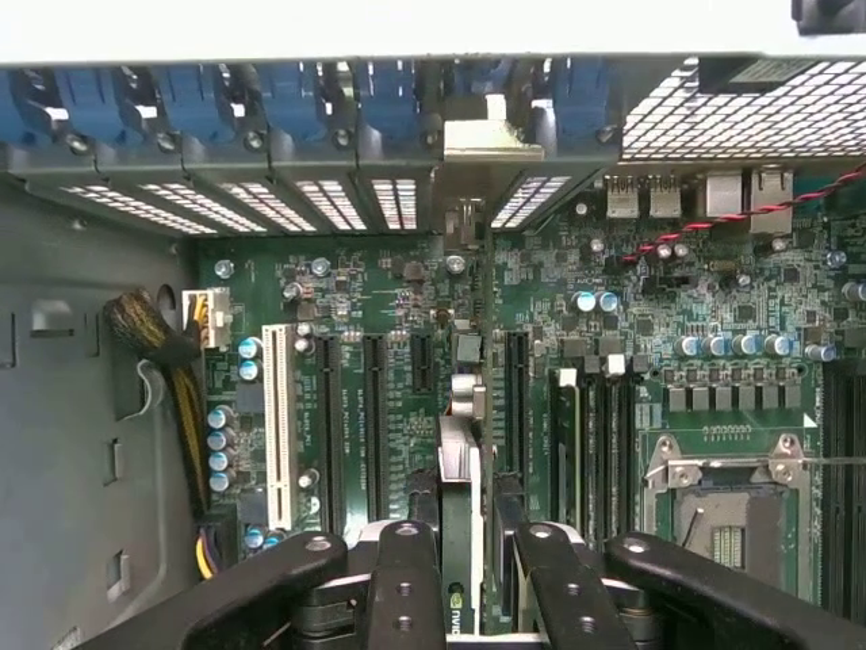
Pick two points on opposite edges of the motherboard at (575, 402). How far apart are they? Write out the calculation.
Actual size: about 27.7 cm
Endpoints: (210, 433), (842, 380)
Size in pixels = sqrt((842 - 210)^2 + (433 - 380)^2) = 634 px
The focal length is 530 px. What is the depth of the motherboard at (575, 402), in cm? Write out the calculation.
Depth = focal length * actual size / size in pixels = 530 * 27.7 / 634 = 23.2 cm
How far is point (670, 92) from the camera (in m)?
0.13
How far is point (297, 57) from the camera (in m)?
0.08
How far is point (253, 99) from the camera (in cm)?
11.6
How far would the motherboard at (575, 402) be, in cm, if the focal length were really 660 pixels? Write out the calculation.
Depth = focal length * actual size / size in pixels = 660 * 27.7 / 634 = 28.8 cm
